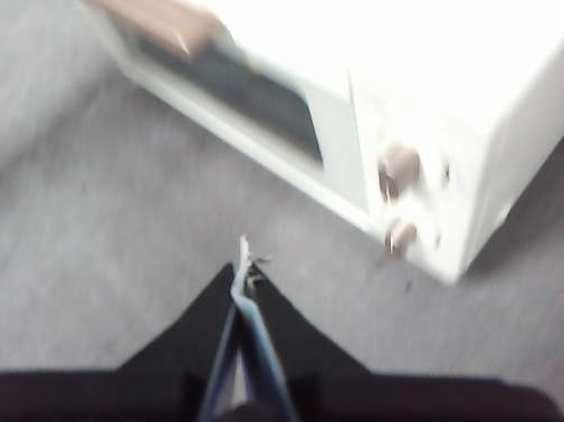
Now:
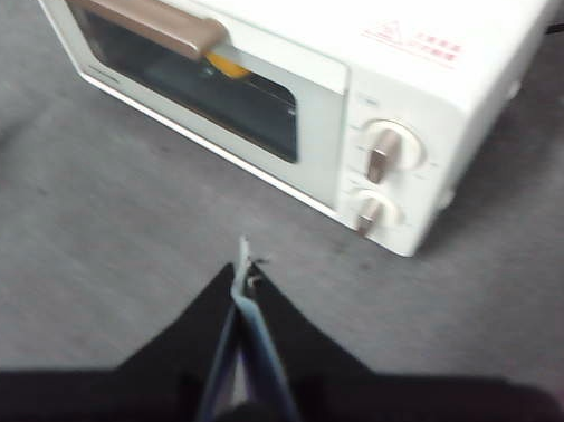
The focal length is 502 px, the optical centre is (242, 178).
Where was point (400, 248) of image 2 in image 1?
[442, 271]
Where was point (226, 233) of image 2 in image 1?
[257, 239]
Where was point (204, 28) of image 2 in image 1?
[199, 29]
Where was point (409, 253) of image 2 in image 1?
[454, 278]
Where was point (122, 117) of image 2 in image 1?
[162, 110]
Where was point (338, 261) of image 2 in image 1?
[378, 278]
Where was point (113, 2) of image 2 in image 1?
[110, 2]
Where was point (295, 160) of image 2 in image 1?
[323, 167]
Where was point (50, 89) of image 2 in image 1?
[97, 81]
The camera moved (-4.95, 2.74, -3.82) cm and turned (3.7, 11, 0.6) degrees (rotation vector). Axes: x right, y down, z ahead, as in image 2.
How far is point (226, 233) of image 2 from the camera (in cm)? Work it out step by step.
Same point in image 1: (257, 239)
Lens distortion: small
Corrected for the turn = (257, 239) rotated by (-3.7, -11, -0.6) degrees = (160, 274)
Shift in x = 160 - 226 = -66 px
Pixels from centre = 160 - 242 = -82 px
Depth = (focal length · move right - pixels from centre · move ahead) / shift = (502 · (-4.95) - (-82) · (-3.82)) / (-66) = (-2484.9 - 313.24) / (-66) = -2798.14 / (-66) = 42.4 cm
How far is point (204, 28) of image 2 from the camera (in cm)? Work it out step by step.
Same point in image 1: (199, 29)
Lens distortion: small
Corrected for the turn = (199, 29) rotated by (-3.7, -11, -0.6) degrees = (99, 60)
Shift in x = 99 - 204 = -105 px
Pixels from centre = 99 - 242 = -143 px
Depth = (focal length · move right - pixels from centre · move ahead) / shift = (502 · (-4.95) - (-143) · (-3.82)) / (-105) = (-2484.9 - 546.26) / (-105) = -3031.16 / (-105) = 28.9 cm
